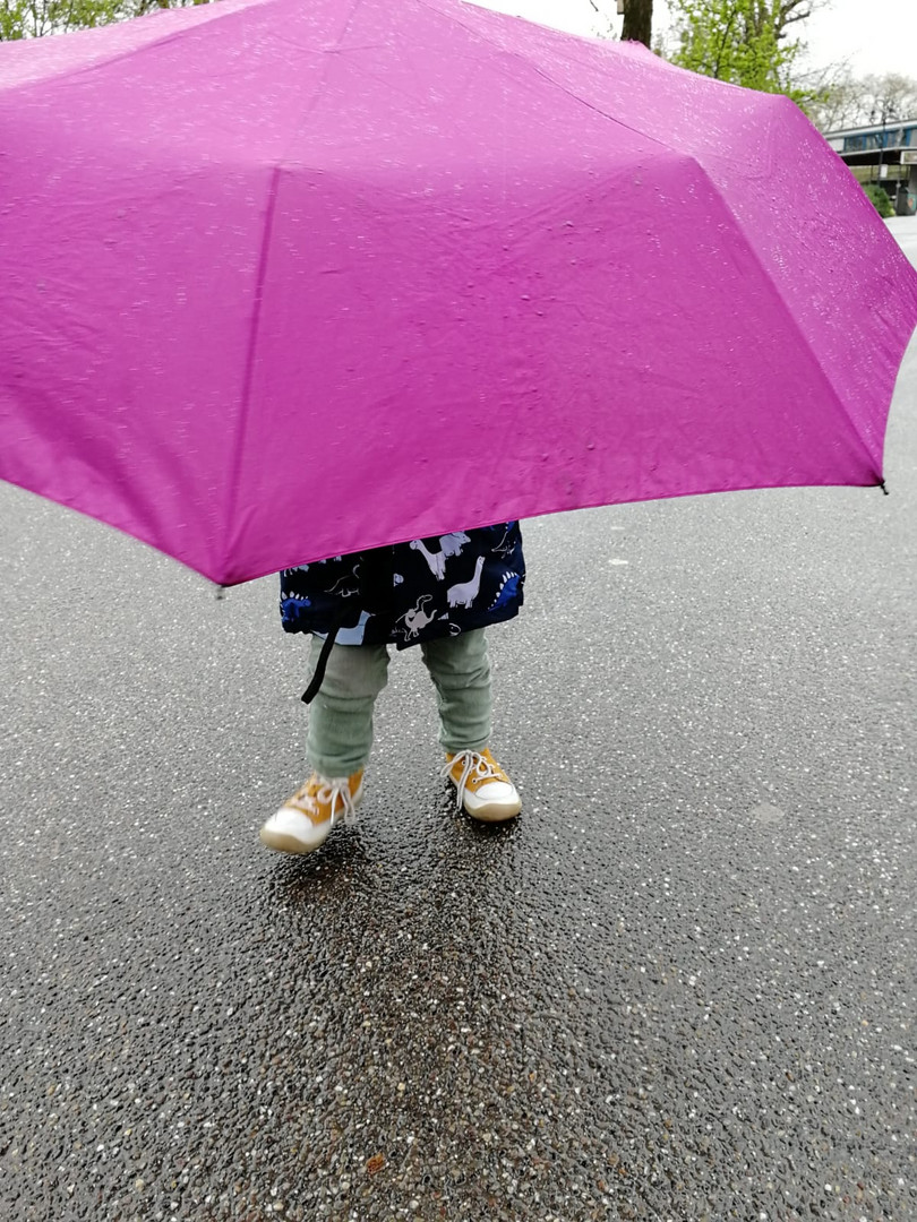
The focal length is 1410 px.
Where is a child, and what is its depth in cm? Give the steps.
Position in the image: (358, 667)
Endpoints: (309, 852), (459, 532)
Span in the image = √((459 - 309)² + (852 - 532)²) = 353 px
Real span ≈ 39.2 cm
Distance from the camera = focal length × real span / span in the image = 1410 × 39.2 / 353 = 156.6 cm
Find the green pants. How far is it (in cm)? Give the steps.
Position in the image: (368, 681)
Endpoints: (309, 720), (489, 676)
Span in the image = √((489 - 309)² + (720 - 676)²) = 185 px
Real span ≈ 21.5 cm
Distance from the camera = focal length × real span / span in the image = 1410 × 21.5 / 185 = 163.9 cm
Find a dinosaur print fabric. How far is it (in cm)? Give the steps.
Position in the image: (417, 588)
Endpoints: (280, 612), (524, 568)
Span in the image = √((524 - 280)² + (612 - 568)²) = 248 px
Real span ≈ 26.5 cm
Distance from the camera = focal length × real span / span in the image = 1410 × 26.5 / 248 = 150.7 cm
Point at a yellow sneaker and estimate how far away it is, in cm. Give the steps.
Position in the image: (314, 812)
Endpoints: (268, 845), (362, 777)
Span in the image = √((362 - 268)² + (845 - 777)²) = 116 px
Real span ≈ 13.6 cm
Distance from the camera = focal length × real span / span in the image = 1410 × 13.6 / 116 = 165.3 cm
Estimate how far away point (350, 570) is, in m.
1.47
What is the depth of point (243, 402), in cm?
99.6
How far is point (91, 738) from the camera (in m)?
1.92
